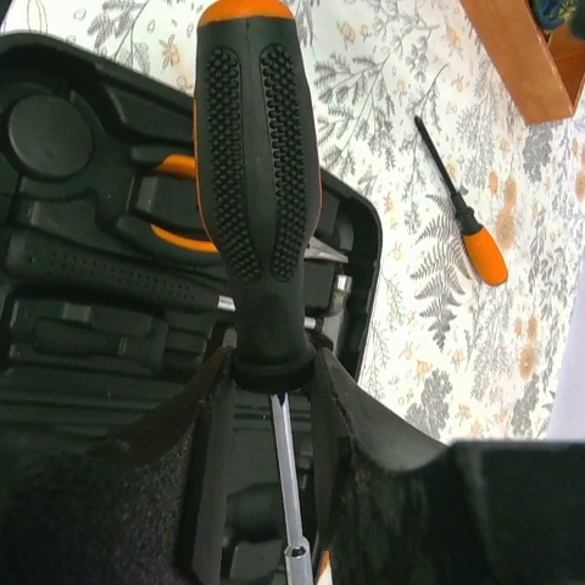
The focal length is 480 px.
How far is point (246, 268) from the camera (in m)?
0.117
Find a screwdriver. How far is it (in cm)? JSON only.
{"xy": [485, 256], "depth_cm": 44.9}
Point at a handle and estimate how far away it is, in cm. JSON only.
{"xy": [255, 137], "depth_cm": 10.3}
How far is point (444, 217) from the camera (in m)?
0.434
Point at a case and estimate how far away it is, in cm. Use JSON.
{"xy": [42, 295], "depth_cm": 21.0}
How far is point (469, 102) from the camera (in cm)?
44.8
